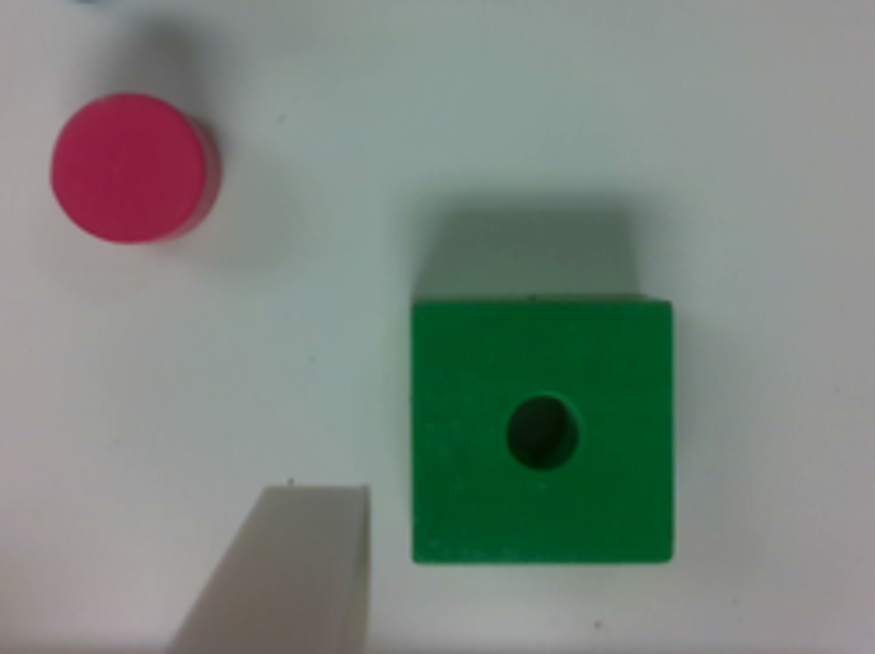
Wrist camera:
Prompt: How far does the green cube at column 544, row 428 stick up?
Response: 0.032 m

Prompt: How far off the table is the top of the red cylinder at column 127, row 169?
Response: 0.026 m

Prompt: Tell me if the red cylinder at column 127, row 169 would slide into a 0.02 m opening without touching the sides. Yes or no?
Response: no

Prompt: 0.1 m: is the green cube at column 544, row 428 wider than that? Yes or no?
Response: no

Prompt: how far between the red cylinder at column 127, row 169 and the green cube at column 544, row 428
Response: 0.119 m

